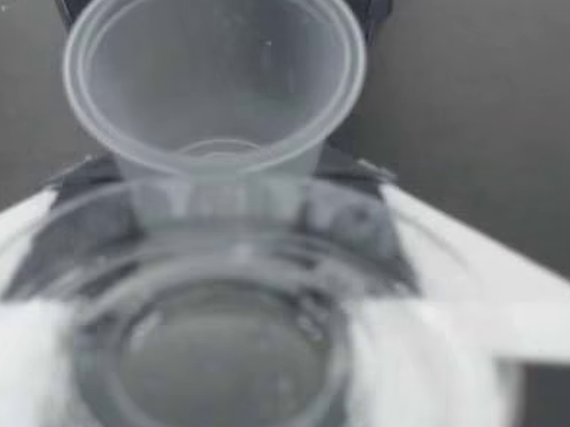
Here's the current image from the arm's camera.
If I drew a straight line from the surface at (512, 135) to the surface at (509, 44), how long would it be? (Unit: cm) 6.3
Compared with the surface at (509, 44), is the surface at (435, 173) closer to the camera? Yes
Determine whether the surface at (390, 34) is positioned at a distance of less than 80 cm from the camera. Yes
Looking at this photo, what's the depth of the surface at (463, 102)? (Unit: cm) 37.8
